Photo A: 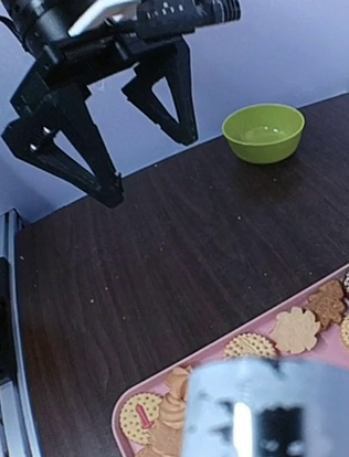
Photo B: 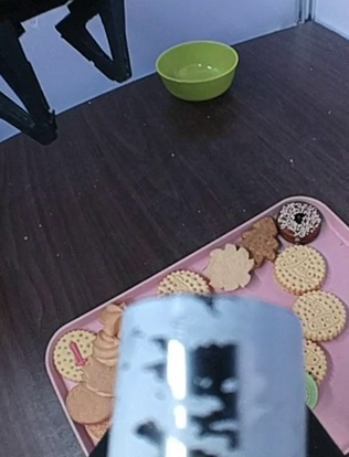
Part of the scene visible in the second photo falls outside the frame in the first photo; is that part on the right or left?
Right.
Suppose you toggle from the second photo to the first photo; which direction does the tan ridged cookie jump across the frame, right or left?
Right.
